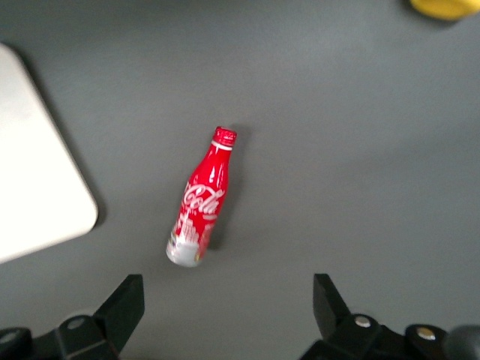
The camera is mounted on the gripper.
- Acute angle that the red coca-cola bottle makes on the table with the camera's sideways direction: 70 deg
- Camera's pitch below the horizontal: 74 deg
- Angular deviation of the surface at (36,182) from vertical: 89 deg
